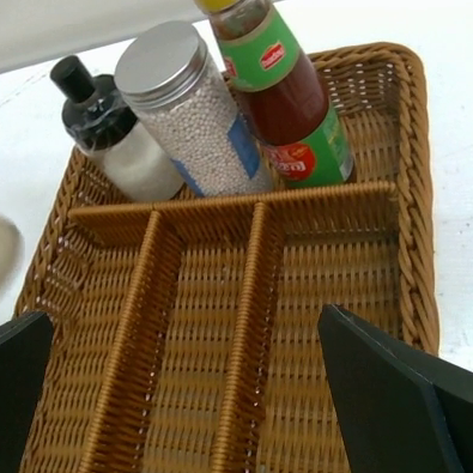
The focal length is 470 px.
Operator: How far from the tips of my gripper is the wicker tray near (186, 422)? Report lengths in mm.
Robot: Roughly 196 millimeters
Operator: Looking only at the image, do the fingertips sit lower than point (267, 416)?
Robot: No
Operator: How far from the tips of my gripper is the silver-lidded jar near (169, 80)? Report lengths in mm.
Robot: Roughly 162 millimeters
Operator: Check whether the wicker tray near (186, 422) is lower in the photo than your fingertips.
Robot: Yes
